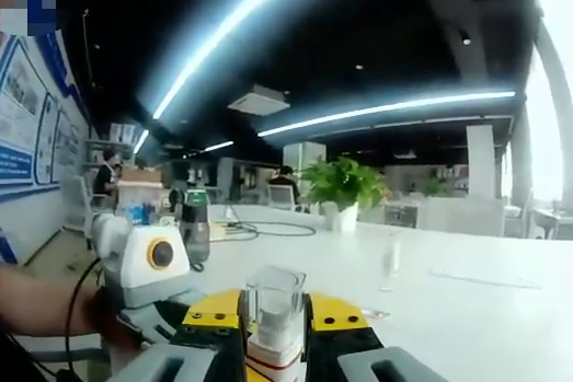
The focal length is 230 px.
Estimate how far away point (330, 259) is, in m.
0.571
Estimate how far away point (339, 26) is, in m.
2.162
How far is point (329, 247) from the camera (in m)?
0.702
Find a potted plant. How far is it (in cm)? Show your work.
Position in the image: (344, 185)
Endpoints: (321, 205), (372, 168)
Size in the image = sqrt((372 - 321)^2 + (205 - 168)^2) = 63 px
True size ≈ 26.2 cm
Depth = focal length * true size / size in the image = 230 * 26.2 / 63 = 95.7 cm
